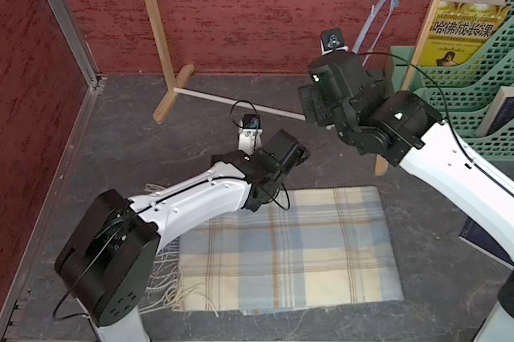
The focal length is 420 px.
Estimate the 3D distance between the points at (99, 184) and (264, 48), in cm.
55.5
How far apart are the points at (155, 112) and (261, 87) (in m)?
0.303
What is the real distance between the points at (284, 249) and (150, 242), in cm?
48.0
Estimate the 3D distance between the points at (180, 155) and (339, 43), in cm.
58.4
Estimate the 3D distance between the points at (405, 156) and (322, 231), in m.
0.467
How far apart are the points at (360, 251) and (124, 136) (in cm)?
65.1
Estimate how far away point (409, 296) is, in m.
0.850
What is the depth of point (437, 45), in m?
1.113
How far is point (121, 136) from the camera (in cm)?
109.8
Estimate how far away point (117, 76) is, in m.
1.236
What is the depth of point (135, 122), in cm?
112.3
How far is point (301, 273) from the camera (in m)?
0.859
